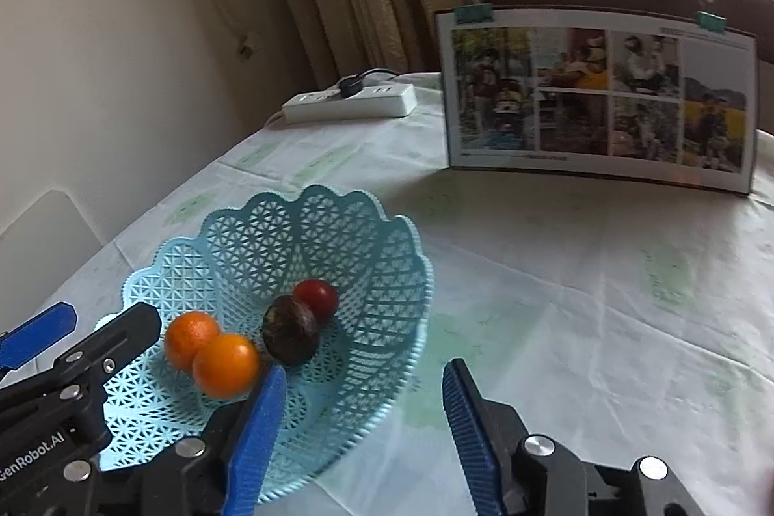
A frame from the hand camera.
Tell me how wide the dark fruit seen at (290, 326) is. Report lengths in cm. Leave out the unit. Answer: 3.7
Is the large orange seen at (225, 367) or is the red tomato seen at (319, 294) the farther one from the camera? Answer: red tomato
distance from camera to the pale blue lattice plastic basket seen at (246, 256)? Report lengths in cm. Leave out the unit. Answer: 28.6
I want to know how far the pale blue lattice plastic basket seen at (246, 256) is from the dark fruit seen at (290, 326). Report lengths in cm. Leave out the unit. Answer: 9.2
